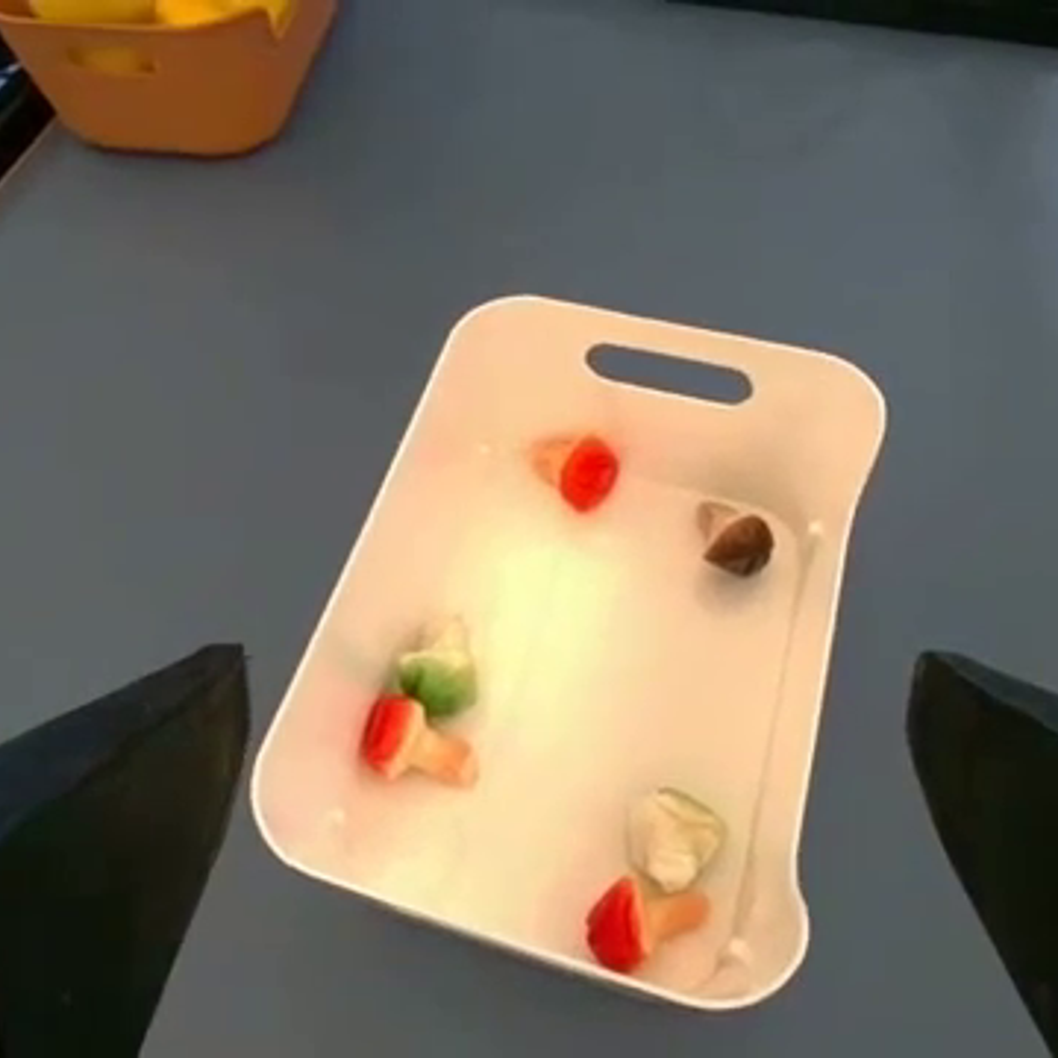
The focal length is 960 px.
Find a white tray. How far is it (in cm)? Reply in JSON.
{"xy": [650, 659], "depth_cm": 33.0}
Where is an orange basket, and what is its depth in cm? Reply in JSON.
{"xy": [163, 89], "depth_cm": 45.6}
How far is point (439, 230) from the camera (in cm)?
45.9
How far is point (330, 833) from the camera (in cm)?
29.0
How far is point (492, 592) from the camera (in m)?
0.347
